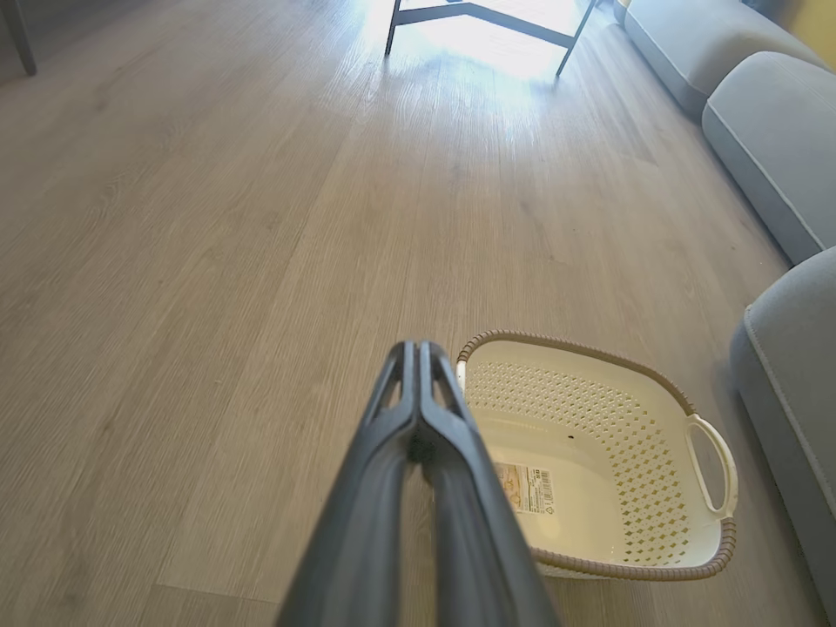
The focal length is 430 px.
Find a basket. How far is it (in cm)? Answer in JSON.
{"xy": [586, 421], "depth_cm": 58.0}
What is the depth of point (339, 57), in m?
1.19
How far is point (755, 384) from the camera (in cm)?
65.4
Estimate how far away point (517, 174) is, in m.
1.04
